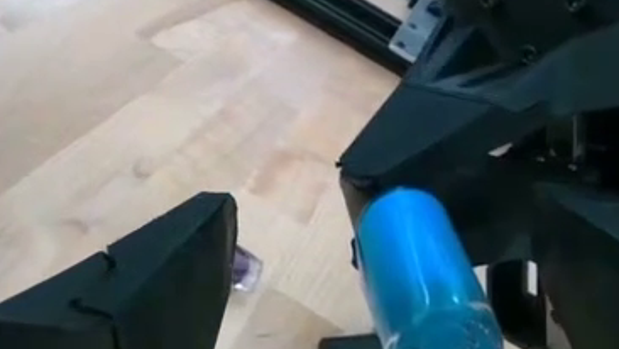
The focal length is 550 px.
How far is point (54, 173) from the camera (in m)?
0.296
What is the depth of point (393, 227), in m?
0.095
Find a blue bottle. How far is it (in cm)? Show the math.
Position in the image: (427, 293)
Edge pixels: (372, 319), (474, 273)
Apparent size = √((474 - 372)² + (319 - 273)²) = 112 px
Actual size ≈ 1.8 cm
Depth = focal length · actual size / apparent size = 550 · 1.8 / 112 = 8.8 cm
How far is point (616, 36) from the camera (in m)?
0.122
